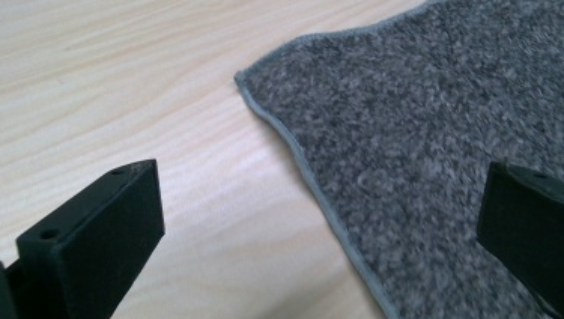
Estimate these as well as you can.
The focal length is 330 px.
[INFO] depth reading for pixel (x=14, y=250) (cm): 15
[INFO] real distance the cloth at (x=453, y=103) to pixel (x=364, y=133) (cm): 6
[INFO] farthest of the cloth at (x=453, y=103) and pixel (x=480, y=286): cloth at (x=453, y=103)
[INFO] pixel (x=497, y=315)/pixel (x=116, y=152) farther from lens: pixel (x=116, y=152)
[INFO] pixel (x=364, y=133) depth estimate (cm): 19
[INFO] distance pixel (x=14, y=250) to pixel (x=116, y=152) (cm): 6
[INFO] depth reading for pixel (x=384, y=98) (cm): 20
